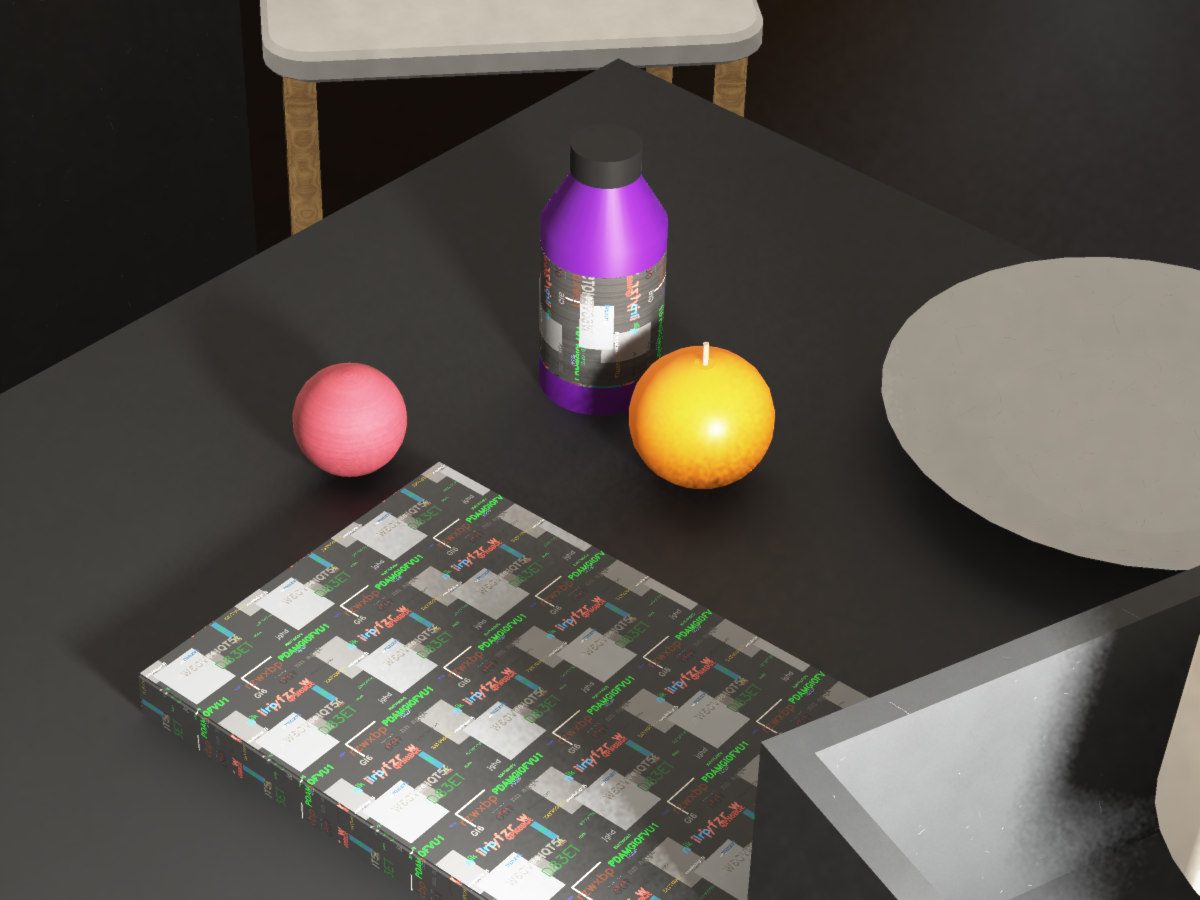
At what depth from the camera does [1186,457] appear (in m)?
1.12

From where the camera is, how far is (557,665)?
98.2 centimetres

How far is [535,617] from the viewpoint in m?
1.00

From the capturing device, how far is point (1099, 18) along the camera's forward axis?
3.25 m

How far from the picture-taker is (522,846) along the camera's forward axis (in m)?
0.91

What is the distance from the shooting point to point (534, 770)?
93.9 cm

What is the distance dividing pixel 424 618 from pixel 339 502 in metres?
0.10

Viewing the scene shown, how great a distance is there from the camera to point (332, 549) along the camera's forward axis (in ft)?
3.38

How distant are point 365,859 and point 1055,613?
0.30 m

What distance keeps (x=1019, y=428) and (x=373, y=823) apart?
0.36 metres

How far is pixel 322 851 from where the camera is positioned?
3.058 feet

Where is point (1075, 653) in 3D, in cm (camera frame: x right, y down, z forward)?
(15.5, 6.6, 85.1)

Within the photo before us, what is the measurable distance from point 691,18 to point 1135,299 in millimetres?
1157

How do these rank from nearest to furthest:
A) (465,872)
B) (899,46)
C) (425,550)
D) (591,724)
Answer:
(465,872) → (591,724) → (425,550) → (899,46)

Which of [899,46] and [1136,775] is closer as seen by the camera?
[1136,775]

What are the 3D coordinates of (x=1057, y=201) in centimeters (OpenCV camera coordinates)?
(51.2, -27.8, 292.0)

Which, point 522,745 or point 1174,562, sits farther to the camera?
point 1174,562

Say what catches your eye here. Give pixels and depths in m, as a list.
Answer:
- bottle [601, 275]: 1.090 m
- book [494, 706]: 0.964 m
